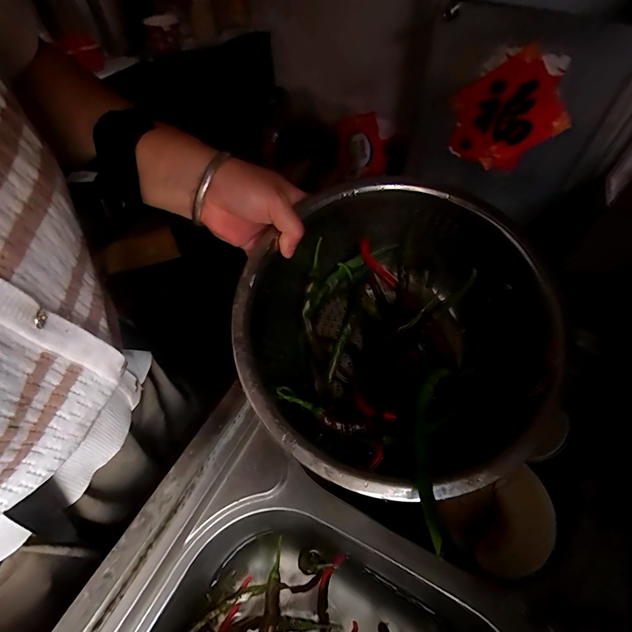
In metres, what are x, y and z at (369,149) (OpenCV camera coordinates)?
(0.270, -0.842, 1.739)

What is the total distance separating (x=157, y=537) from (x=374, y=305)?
29.5cm

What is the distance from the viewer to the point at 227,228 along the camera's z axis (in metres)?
0.29

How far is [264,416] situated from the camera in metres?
0.24

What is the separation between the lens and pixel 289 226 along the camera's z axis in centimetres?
27.6

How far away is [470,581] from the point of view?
0.32 meters

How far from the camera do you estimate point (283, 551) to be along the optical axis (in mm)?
426

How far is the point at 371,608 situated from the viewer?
0.40 m

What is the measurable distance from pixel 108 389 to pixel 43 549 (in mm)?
173

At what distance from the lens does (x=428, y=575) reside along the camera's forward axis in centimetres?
32.1

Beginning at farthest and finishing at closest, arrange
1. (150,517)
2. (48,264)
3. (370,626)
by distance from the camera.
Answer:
1. (370,626)
2. (150,517)
3. (48,264)

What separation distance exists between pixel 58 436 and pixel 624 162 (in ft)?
6.09

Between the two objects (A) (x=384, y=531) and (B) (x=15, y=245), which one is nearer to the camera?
(B) (x=15, y=245)

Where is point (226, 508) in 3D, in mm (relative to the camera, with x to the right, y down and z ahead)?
(-90, 194, 346)

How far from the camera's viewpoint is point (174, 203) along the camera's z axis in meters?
0.28

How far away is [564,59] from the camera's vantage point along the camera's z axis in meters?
1.10

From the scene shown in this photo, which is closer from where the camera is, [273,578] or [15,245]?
[15,245]

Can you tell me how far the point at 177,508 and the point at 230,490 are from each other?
2.00 inches

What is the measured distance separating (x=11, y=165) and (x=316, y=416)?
0.24m

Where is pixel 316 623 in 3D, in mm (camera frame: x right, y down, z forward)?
(0, 336, 375)

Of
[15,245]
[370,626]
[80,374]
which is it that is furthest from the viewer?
[370,626]

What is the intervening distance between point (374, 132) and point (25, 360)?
1.85m

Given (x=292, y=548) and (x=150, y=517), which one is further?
(x=292, y=548)
